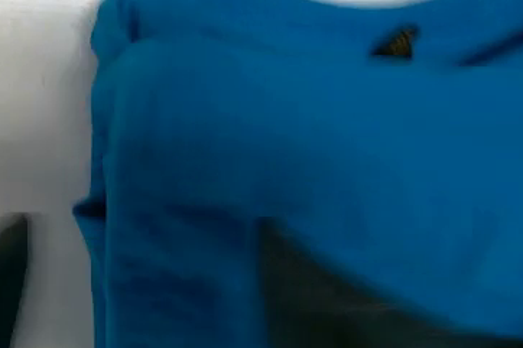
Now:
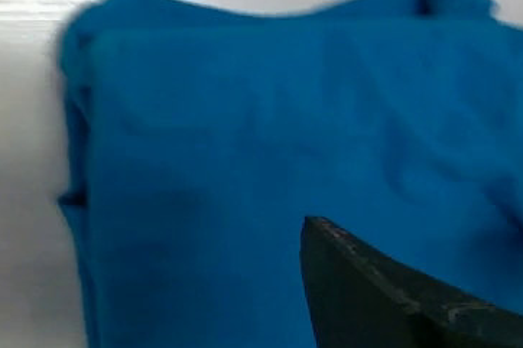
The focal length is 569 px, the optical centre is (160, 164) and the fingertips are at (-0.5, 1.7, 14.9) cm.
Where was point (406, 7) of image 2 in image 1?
out of view
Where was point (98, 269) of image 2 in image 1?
[111, 297]
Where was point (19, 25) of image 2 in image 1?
out of view
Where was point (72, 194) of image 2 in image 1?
[91, 203]
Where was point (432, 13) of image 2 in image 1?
out of view
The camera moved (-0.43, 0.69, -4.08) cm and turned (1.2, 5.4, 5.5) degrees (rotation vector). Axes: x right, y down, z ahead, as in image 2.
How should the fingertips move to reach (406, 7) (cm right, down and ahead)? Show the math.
Same point in image 1: out of view, so can't triangulate
Depth by eye ≈ 26.0 cm
Right of the camera = (x − centre x) × depth ÷ focal length = (406 − 160) × 26.0 ÷ 569 = 11.2 cm
Down from the camera = (y − centre y) × depth ÷ focal length = (7 − 164) × 26.0 ÷ 569 = -7.2 cm
Offset = (right, down, depth) − fingertips = (11.2, -7.2, 26.0) − (-0.5, 1.7, 14.9) = (11.7, -8.9, 11.1) cm
Between the fingers? no
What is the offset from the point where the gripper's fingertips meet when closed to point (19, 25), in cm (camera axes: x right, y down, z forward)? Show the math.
Same point in image 1: out of view, so can't triangulate
Depth by eye ≈ 21.9 cm
Right of the camera = (x − centre x) × depth ÷ focal length = (19 − 160) × 21.9 ÷ 569 = -5.4 cm
Down from the camera = (y − centre y) × depth ÷ focal length = (25 − 164) × 21.9 ÷ 569 = -5.3 cm
Offset = (right, down, depth) − fingertips = (-5.4, -5.3, 21.9) − (-0.5, 1.7, 14.9) = (-4.9, -7.0, 7.0) cm
Between the fingers? no
